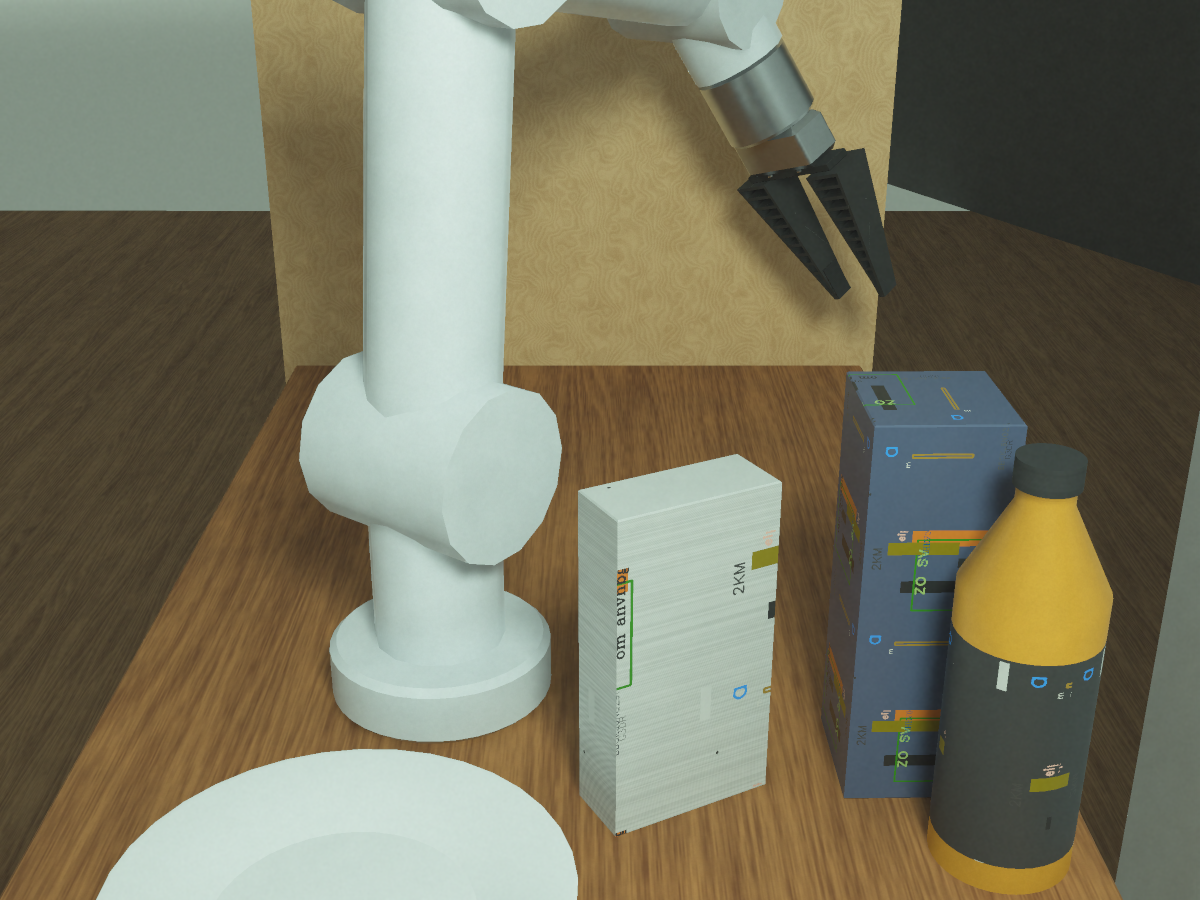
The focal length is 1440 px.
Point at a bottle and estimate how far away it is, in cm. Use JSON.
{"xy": [1021, 685], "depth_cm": 62.4}
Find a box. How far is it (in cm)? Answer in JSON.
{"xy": [675, 638], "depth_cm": 67.7}
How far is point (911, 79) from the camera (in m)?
5.290
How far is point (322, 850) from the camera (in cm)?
69.0
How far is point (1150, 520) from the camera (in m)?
2.838
